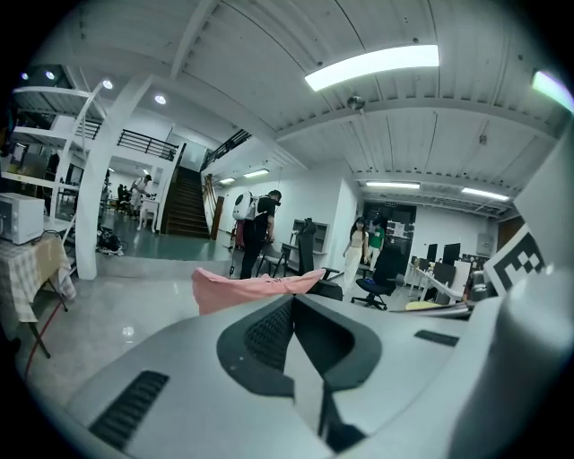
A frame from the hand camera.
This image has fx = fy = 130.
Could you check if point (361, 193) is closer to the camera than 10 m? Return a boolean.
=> True
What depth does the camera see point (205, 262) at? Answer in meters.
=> It's roughly 1.89 m from the lens.
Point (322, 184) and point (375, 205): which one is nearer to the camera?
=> The closer one is point (322, 184).
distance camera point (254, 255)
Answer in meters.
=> 2.11 m from the camera.
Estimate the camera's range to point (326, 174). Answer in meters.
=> Looks like 2.97 m.
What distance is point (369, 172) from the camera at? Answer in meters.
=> Around 3.00 m.
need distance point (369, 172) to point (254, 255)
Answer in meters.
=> 3.32 m
